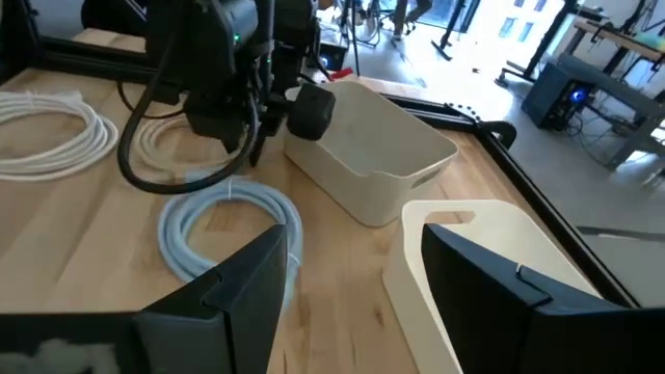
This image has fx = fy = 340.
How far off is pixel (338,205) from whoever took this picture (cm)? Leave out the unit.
40.1
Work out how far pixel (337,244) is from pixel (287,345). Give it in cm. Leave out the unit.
11.7
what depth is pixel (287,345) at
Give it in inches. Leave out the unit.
10.4
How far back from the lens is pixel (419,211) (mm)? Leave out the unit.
306
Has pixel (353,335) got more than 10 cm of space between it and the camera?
Yes.
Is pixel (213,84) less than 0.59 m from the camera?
Yes.
